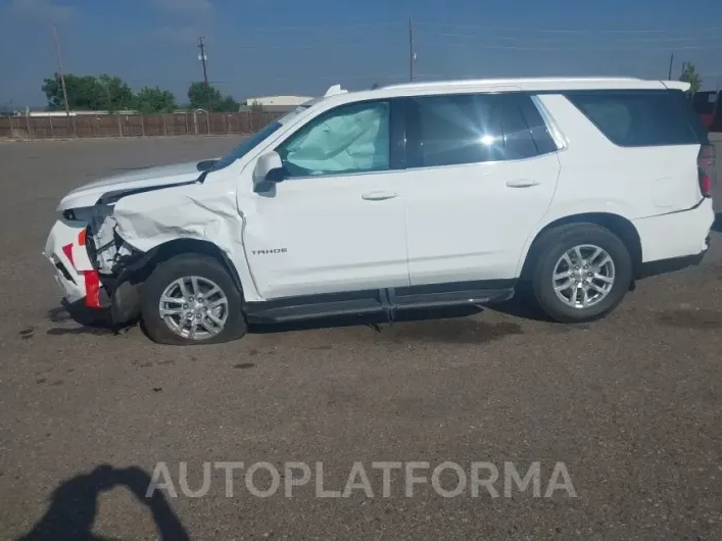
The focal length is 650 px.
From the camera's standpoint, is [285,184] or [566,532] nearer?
[566,532]

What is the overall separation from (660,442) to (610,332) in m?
1.78

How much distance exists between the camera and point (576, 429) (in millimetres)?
3737

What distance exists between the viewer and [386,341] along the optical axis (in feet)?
17.1

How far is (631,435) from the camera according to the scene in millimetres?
3647

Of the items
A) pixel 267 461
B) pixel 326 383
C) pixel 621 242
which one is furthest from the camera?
pixel 621 242

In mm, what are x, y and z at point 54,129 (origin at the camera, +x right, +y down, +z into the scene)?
(-24810, -11455, 52989)

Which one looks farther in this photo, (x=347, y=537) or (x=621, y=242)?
(x=621, y=242)

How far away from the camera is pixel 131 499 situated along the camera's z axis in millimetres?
3212

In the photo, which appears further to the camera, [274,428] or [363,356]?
[363,356]

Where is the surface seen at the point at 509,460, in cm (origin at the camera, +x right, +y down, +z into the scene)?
(78, 100, 344)

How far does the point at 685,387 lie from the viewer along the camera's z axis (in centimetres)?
422

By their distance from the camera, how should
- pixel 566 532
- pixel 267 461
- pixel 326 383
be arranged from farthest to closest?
pixel 326 383, pixel 267 461, pixel 566 532

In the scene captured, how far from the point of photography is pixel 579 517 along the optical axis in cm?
297

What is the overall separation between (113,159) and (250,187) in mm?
23685

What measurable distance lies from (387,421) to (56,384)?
2407mm

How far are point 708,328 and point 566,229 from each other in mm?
1415

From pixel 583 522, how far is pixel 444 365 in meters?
1.86

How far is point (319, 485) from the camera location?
10.8 ft

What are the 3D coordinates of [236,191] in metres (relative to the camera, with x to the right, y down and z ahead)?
(-0.93, -0.59, 4.86)

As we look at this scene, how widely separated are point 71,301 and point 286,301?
1.91 meters

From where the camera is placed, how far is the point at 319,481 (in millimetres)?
3320

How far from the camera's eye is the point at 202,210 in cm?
486
